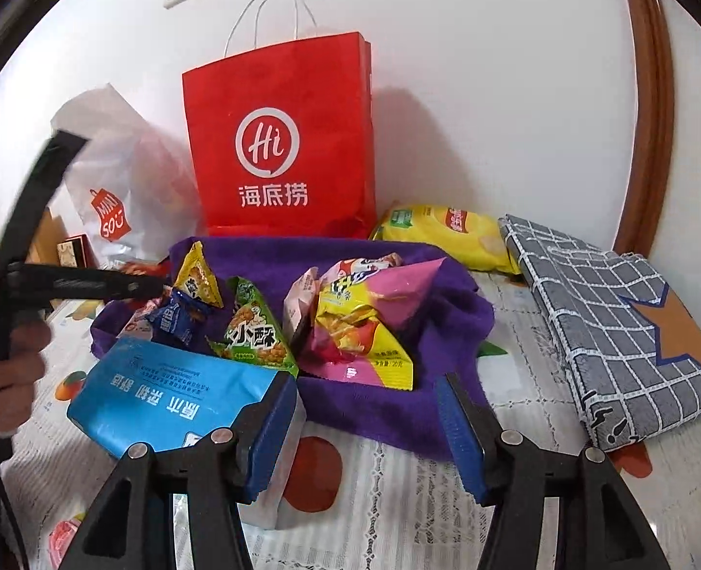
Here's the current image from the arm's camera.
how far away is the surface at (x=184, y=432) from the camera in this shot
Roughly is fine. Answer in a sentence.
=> Along the camera's viewing axis, the surface at (x=184, y=432) is 5 in out.
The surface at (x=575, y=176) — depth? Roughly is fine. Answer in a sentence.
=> The surface at (x=575, y=176) appears at a camera distance of 14 in.
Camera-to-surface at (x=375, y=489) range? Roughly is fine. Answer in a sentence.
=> Looking through the camera, the surface at (x=375, y=489) is about 6 in away.
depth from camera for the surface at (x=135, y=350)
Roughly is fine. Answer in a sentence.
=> The distance between the lens and the surface at (x=135, y=350) is 6 in.
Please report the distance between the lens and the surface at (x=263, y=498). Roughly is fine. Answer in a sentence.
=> The surface at (x=263, y=498) has a depth from the camera of 5 in.
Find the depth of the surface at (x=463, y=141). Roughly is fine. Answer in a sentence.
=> The z-distance from the camera to the surface at (x=463, y=141) is 15 in.
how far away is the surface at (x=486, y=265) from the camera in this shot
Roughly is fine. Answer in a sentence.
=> As far as I can tell, the surface at (x=486, y=265) is 13 in from the camera.
